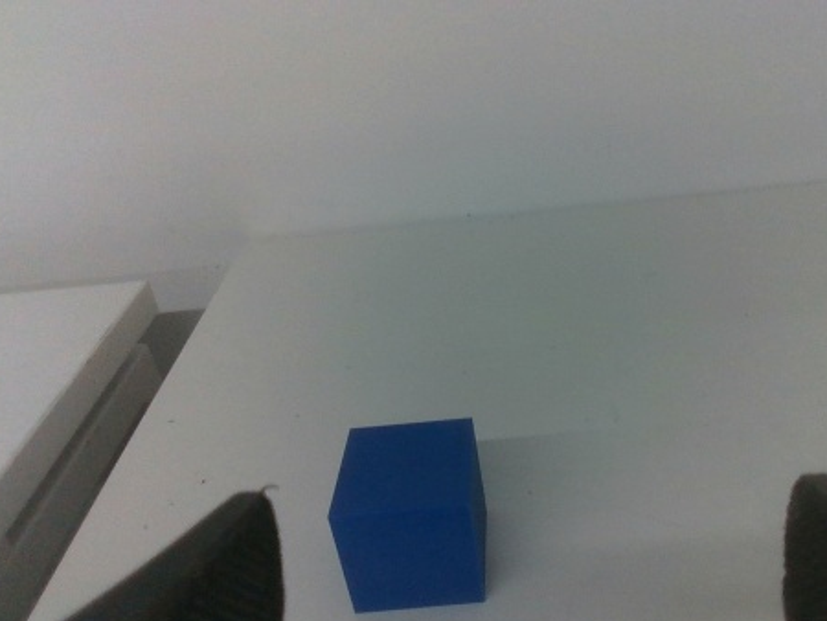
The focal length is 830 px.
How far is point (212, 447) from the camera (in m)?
0.417
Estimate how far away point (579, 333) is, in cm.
47.2
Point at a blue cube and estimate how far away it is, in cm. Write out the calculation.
Location: (408, 493)
Edges: (399, 424), (416, 607)
Size in pixels = √((416 − 399)² + (607 − 424)²) = 184 px
Physical size ≈ 6.8 cm
Distance = focal length × physical size / size in pixels = 830 × 6.8 / 184 = 30.7 cm
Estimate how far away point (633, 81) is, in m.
0.573
